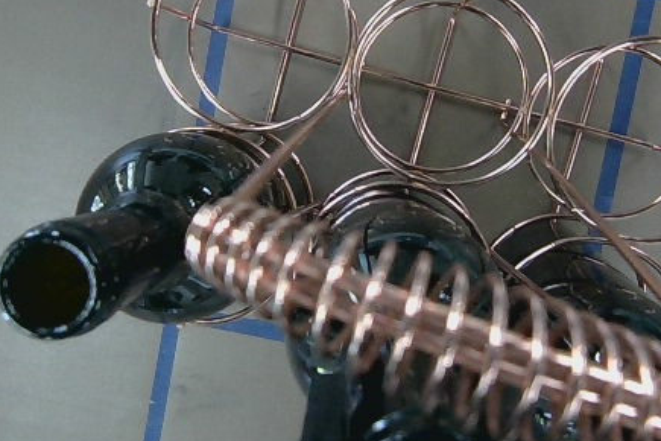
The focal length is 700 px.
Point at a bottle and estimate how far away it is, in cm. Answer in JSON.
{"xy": [99, 262], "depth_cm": 16.4}
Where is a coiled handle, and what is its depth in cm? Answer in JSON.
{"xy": [655, 414], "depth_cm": 9.3}
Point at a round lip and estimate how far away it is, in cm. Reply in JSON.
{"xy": [75, 327], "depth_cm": 16.5}
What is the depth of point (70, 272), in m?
0.163
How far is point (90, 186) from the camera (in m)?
0.259
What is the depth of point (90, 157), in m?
0.423
